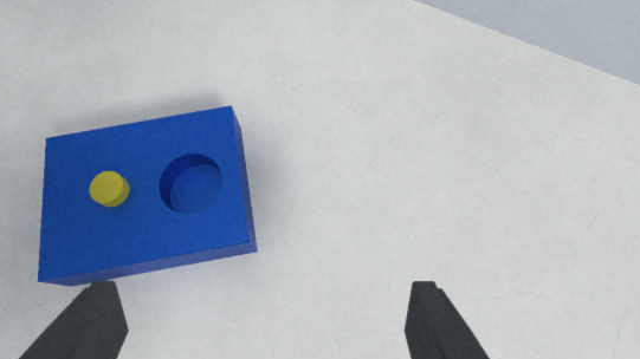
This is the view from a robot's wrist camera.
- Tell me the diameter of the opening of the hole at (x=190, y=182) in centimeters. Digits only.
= 3
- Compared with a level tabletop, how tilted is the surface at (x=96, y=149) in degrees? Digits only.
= 0
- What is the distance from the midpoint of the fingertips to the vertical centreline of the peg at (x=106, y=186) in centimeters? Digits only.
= 10
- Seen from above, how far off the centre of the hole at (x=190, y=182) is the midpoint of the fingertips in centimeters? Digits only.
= 8
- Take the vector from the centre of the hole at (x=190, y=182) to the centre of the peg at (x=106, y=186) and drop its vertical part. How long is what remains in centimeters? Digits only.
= 4
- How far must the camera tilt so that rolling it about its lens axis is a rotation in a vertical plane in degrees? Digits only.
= 72
